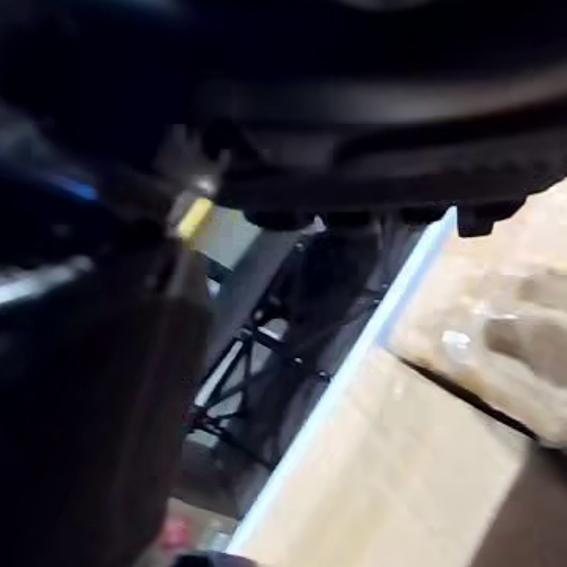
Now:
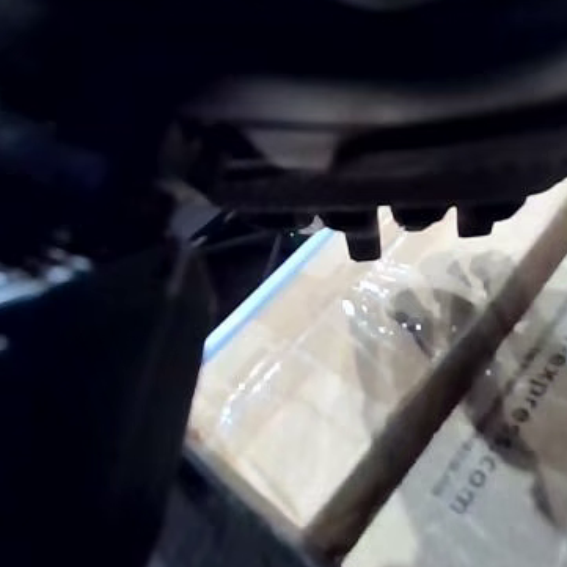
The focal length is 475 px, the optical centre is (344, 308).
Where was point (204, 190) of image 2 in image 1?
on the gripper
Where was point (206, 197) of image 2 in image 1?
on the gripper
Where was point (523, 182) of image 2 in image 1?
on the gripper
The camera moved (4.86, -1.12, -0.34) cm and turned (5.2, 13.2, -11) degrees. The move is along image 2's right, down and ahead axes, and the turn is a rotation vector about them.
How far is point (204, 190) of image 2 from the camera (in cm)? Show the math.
In image 1: it moves with the camera, so can't triangulate
Estimated depth ~ 6.7 cm
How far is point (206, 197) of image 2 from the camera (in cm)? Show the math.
In image 1: it moves with the camera, so can't triangulate
Estimated depth ~ 7.0 cm
